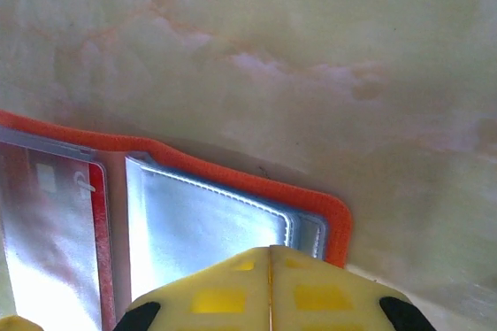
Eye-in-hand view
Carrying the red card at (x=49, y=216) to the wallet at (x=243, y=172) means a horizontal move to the right in the frame.
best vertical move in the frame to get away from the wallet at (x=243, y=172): down
